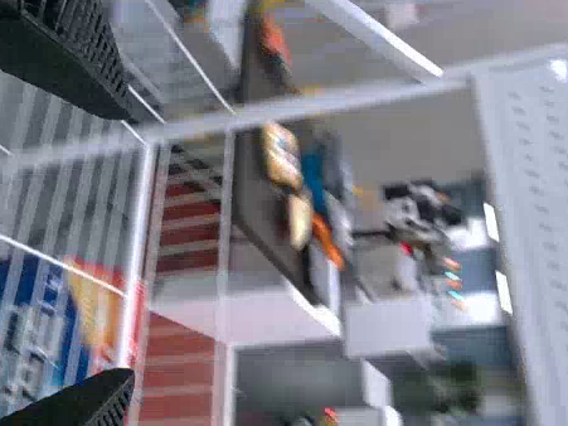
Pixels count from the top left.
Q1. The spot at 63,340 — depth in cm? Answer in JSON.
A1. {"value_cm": 43.8}

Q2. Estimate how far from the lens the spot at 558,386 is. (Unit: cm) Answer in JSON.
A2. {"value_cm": 31.6}

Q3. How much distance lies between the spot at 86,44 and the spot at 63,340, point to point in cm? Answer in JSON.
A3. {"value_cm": 37.6}

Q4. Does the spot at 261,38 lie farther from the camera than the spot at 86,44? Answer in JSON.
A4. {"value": true}

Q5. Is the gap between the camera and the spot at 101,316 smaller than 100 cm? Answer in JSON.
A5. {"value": true}

